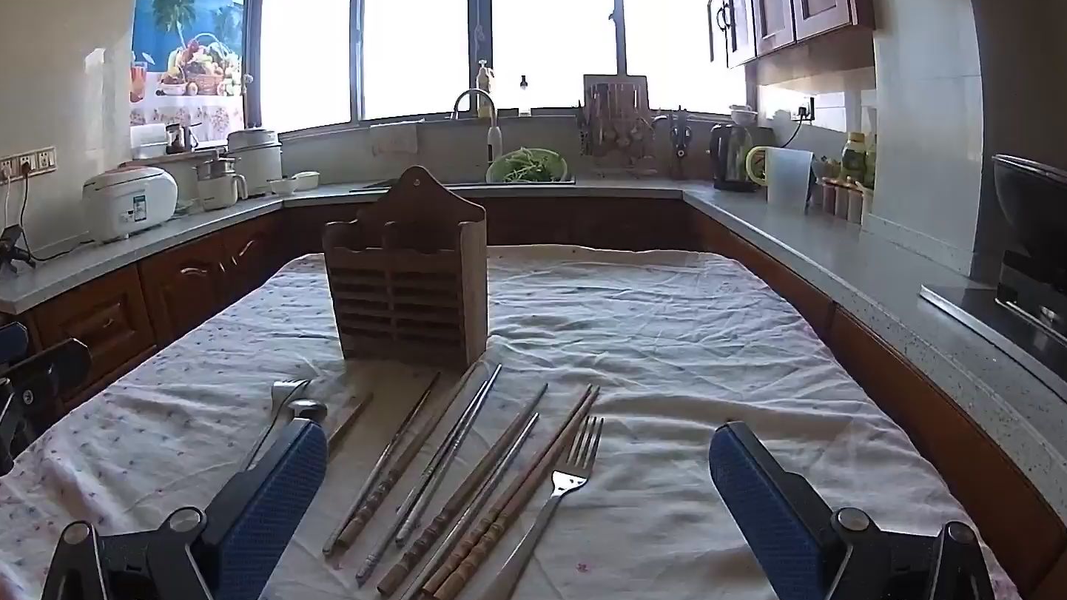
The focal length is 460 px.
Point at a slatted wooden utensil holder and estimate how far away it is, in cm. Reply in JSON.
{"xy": [406, 268], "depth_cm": 39.5}
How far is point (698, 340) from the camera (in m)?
0.455
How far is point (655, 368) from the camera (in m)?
0.405
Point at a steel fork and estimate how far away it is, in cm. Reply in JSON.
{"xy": [571, 475], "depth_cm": 27.9}
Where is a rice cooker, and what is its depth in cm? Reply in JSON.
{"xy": [139, 197], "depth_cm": 102.7}
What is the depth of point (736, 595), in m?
0.171
